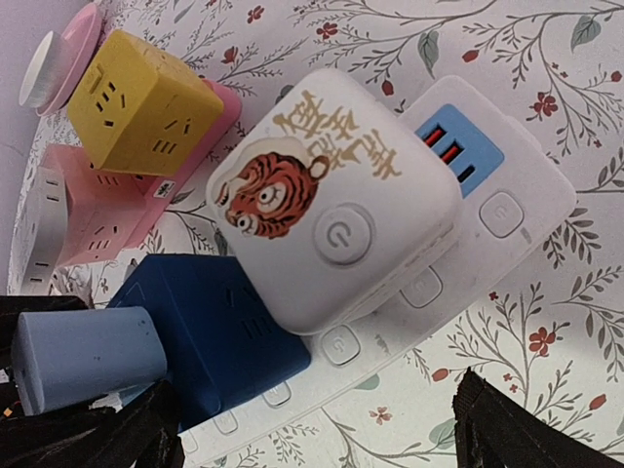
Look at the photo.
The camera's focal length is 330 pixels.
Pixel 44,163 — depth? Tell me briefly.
About 0.158 metres.
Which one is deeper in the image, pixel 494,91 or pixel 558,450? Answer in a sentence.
My answer is pixel 494,91.
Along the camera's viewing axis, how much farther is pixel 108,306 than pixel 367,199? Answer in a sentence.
Pixel 108,306 is 0.040 metres farther back.
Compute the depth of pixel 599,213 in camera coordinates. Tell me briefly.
Approximately 0.115 metres.
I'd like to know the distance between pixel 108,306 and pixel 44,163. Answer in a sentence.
It comes to 0.123 metres.
